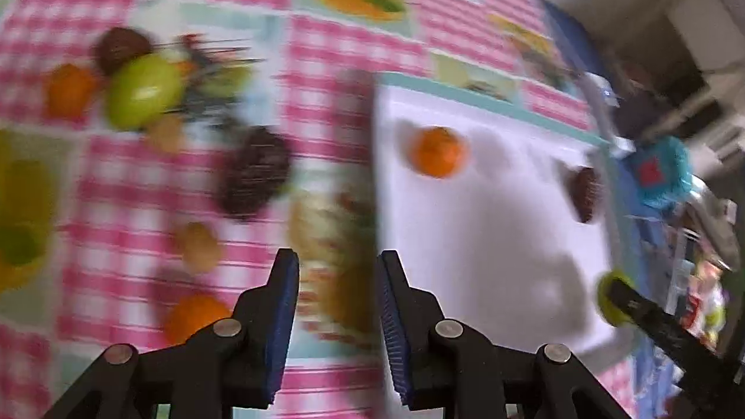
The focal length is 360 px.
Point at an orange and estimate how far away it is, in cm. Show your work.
Location: (440, 151)
Edges: (416, 144), (464, 161)
Apparent size = sqrt((464 - 416)**2 + (161 - 144)**2) = 51 px
Physical size ~ 3.5 cm
Distance from the camera = focal length * physical size / apparent size = 360 * 3.5 / 51 = 24.7 cm
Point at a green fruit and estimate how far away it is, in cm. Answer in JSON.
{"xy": [145, 87], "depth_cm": 18.2}
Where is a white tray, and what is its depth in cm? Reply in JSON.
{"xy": [496, 239], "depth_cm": 25.4}
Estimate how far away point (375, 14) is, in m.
0.309
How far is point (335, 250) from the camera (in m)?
0.215
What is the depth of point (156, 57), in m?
0.190
